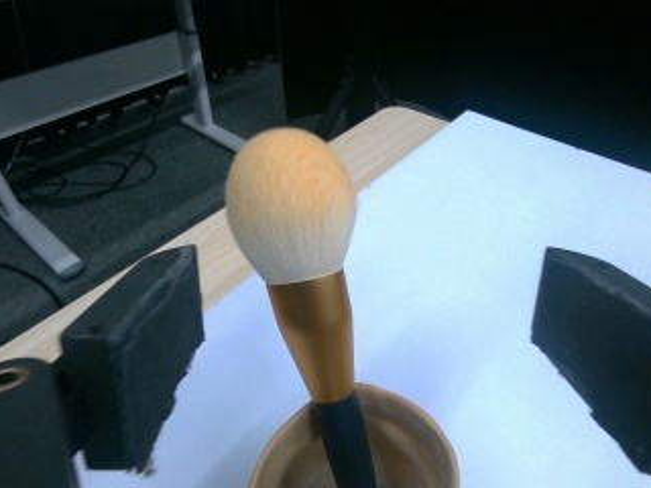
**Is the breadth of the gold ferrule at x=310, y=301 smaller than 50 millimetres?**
Yes

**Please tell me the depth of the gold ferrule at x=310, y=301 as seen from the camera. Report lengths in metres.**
The gold ferrule at x=310, y=301 appears at a camera distance of 0.150 metres.

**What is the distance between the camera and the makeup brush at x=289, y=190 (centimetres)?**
The makeup brush at x=289, y=190 lies at roughly 14.1 centimetres from the camera.

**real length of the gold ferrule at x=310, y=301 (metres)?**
End to end, the gold ferrule at x=310, y=301 spans about 0.045 metres.

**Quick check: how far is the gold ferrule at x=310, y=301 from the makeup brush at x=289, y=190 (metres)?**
The distance from the gold ferrule at x=310, y=301 to the makeup brush at x=289, y=190 is 0.038 metres.

